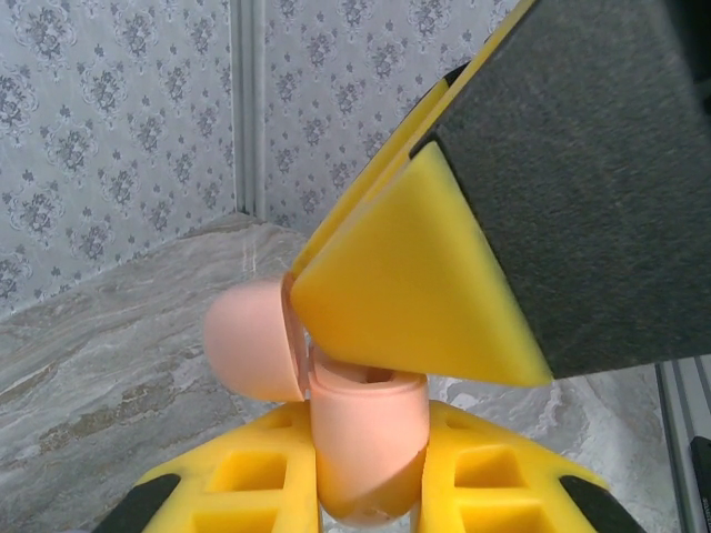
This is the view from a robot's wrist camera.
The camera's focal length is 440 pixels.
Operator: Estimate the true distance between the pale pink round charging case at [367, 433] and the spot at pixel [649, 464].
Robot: 19.0 inches
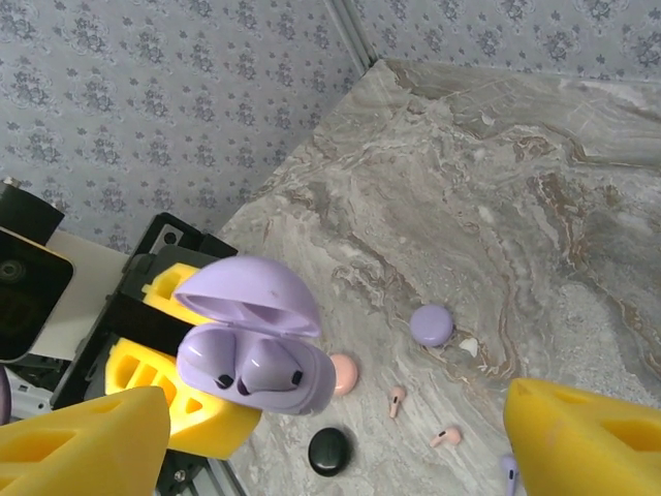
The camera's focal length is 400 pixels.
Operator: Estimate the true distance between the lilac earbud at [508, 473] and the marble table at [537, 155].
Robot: 15.3 inches
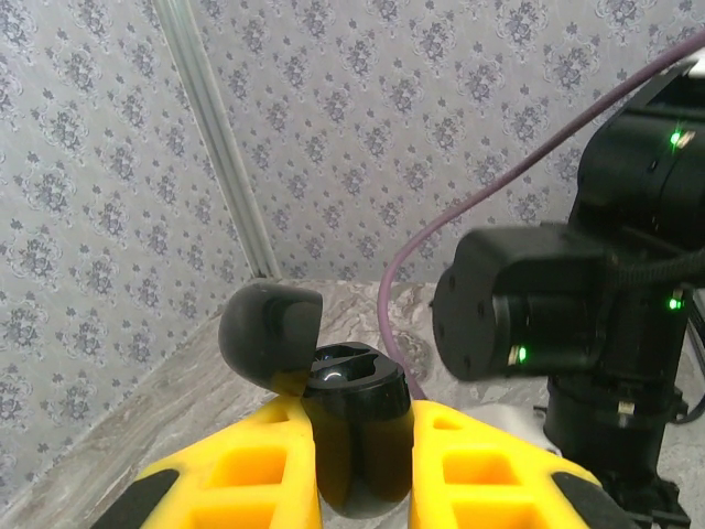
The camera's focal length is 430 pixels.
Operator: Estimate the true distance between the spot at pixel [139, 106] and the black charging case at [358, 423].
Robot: 29.4 inches
